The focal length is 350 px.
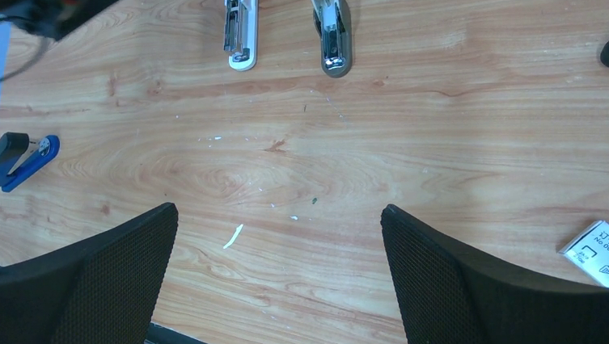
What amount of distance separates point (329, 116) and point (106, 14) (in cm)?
39.9

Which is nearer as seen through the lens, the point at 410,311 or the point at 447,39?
the point at 410,311

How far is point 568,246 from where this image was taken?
233 mm

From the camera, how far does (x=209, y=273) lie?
35.9cm

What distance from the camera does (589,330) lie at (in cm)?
5.1

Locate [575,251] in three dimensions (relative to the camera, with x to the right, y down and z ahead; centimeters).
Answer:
(17.2, 5.1, 22.7)

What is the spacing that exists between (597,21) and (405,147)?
0.151m

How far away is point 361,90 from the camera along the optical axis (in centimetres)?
30.8

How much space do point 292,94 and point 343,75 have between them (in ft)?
0.176

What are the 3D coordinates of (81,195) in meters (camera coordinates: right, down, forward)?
(-0.309, 0.033, 0.469)

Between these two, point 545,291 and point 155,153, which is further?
point 155,153

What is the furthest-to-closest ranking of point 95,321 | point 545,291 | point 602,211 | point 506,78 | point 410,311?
point 506,78 → point 602,211 → point 410,311 → point 95,321 → point 545,291

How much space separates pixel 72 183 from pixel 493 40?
533mm

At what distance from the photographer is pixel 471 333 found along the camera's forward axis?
0.078 metres

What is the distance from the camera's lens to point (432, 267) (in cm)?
9.8

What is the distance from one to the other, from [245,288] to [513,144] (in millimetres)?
261

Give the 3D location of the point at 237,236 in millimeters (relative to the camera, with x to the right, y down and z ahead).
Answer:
(-68, 64, 349)

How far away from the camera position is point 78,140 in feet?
1.595

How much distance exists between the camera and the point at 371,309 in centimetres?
28.5

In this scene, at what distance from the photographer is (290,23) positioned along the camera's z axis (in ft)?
1.144

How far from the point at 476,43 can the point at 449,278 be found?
24.4 centimetres

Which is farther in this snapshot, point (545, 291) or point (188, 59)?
point (188, 59)

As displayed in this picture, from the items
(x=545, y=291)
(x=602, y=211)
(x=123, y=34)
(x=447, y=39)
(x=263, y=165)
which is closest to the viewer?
(x=545, y=291)
